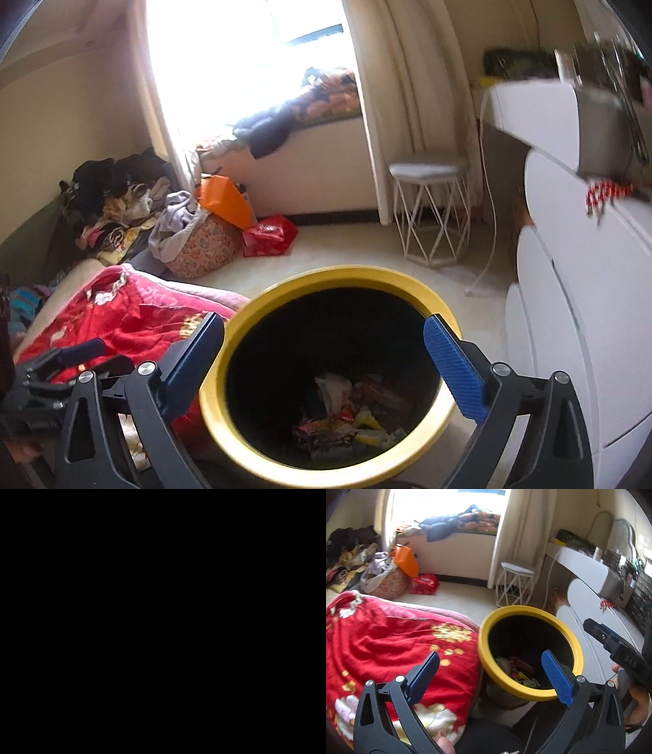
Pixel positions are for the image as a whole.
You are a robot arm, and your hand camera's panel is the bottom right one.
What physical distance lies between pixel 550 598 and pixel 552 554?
1.464 ft

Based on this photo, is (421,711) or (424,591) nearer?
(421,711)

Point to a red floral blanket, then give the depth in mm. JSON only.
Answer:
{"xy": [387, 636], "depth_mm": 239}

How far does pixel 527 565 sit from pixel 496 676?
1162 mm

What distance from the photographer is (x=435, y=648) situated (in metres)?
0.237

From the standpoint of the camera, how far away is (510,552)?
1.118 m

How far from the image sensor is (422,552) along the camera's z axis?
1.246 meters

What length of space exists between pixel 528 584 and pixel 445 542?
102.3 centimetres

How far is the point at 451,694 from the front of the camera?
6.77 inches

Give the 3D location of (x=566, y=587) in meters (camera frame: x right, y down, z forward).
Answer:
(0.917, -0.373, 1.246)

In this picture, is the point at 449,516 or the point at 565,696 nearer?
the point at 565,696

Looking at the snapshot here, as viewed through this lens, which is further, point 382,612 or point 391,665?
point 382,612

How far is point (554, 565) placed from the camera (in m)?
1.138

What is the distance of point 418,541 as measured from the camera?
45.49 inches

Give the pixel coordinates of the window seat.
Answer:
(456,548)

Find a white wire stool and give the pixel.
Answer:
[515, 583]

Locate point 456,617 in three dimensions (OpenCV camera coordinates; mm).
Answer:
(-92, -4, 343)

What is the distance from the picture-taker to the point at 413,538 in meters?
1.124

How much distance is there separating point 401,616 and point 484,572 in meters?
1.253

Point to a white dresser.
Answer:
(597, 619)

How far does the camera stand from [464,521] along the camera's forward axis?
3.346ft
